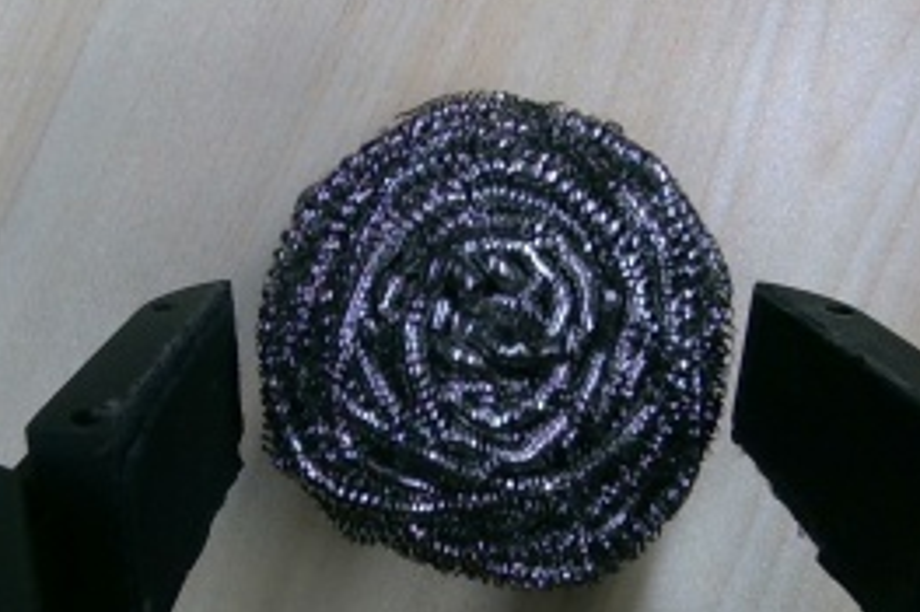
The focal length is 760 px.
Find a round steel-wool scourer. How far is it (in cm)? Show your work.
Location: (498, 309)
Edge pixels: (420, 558), (575, 112)
Span in pixels = √((575 - 420)² + (558 - 112)²) = 472 px
True span ≈ 5.5 cm
Depth = focal length × true span / span in pixels = 760 × 5.5 / 472 = 8.9 cm
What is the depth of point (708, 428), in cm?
8.8
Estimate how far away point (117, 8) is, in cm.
12.4
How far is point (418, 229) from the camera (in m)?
0.084
